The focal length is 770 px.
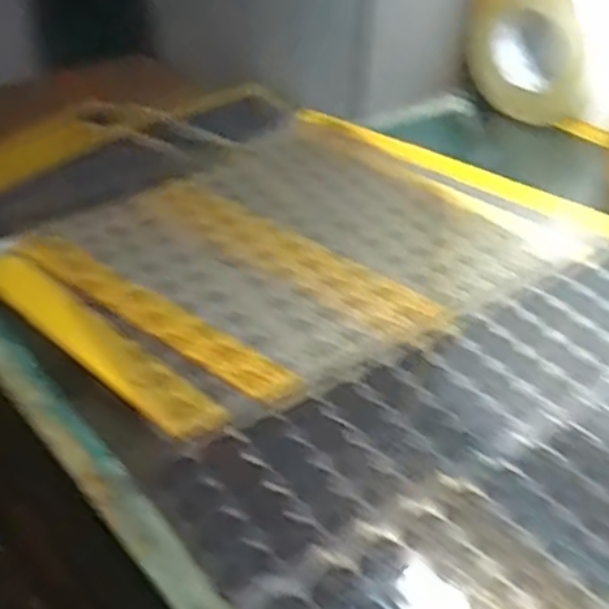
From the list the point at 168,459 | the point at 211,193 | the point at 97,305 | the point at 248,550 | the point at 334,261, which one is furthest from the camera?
the point at 211,193

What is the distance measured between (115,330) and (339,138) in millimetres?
368

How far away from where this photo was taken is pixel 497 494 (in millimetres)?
424

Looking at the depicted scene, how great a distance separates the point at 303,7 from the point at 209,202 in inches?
27.47

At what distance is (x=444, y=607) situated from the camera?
0.368 metres

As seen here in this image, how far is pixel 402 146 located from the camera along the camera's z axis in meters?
0.815

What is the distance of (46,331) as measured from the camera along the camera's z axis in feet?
1.776

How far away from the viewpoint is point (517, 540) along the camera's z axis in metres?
0.398

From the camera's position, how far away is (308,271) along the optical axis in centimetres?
60.7

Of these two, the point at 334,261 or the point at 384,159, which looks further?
the point at 384,159

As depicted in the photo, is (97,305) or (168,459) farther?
(97,305)

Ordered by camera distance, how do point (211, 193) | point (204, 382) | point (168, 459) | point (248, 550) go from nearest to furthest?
point (248, 550) < point (168, 459) < point (204, 382) < point (211, 193)

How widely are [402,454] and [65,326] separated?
0.253 m

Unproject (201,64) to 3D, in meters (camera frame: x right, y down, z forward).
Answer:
(-0.182, -0.421, 1.393)

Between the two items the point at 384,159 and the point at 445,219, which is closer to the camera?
the point at 445,219

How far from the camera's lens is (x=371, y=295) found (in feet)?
1.894

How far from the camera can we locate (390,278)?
0.602 metres

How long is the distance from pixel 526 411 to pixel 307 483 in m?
0.151

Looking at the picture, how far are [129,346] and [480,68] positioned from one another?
0.557 m

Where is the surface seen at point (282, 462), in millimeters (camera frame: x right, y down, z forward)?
(-13, 93, 443)

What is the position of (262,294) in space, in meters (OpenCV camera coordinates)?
(-0.031, -0.007, 0.579)

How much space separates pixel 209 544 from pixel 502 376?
0.736ft

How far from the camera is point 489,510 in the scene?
41.4 cm
